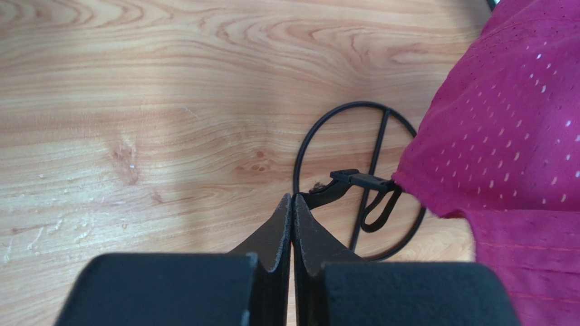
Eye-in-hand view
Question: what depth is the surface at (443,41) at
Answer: Around 0.30 m

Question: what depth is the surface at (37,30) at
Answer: Around 0.17 m

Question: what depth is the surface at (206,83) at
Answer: Around 0.21 m

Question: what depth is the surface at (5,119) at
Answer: Around 0.17 m

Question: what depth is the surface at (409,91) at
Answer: Around 0.28 m

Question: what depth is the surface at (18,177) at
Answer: Around 0.17 m

